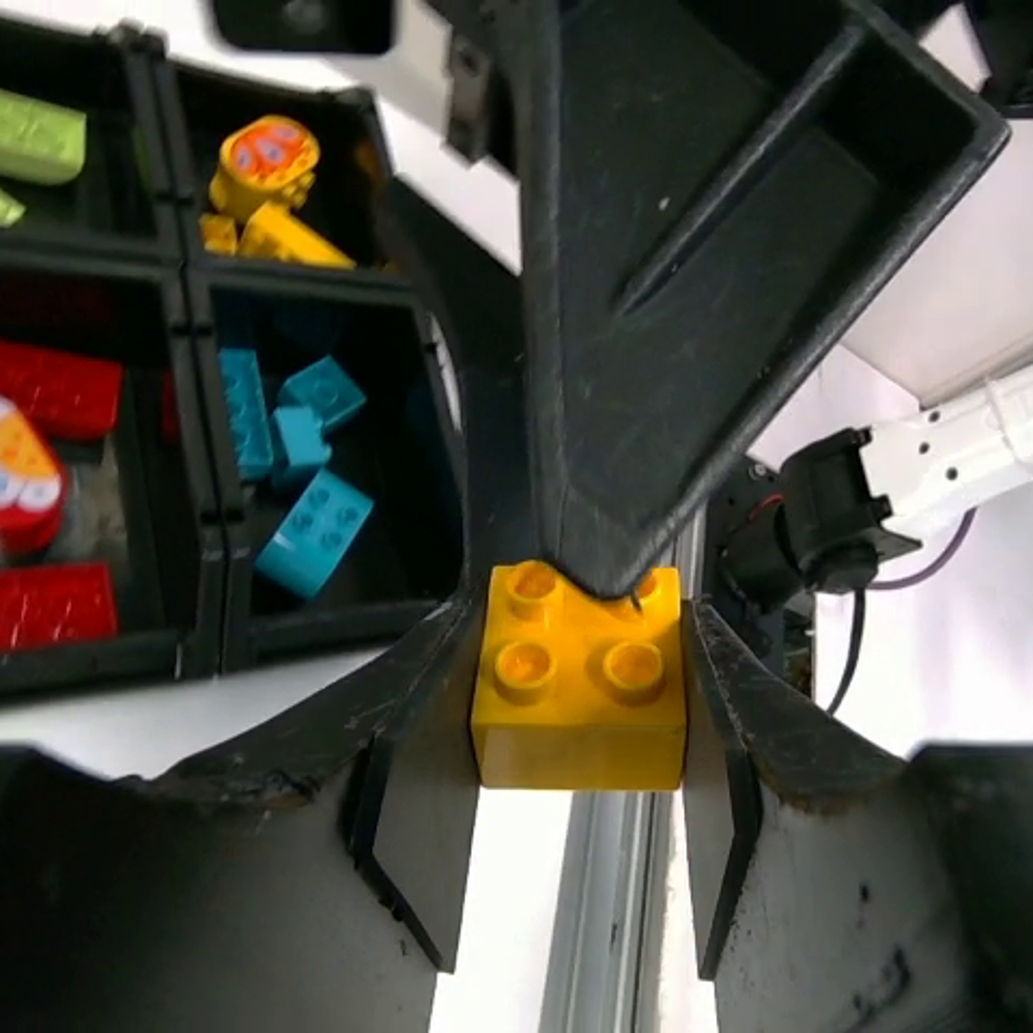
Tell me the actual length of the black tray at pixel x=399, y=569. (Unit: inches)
I'd say 7.0 in.
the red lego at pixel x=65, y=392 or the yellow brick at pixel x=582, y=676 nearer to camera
The yellow brick is closest.
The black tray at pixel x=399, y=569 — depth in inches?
18.2 in from the camera.
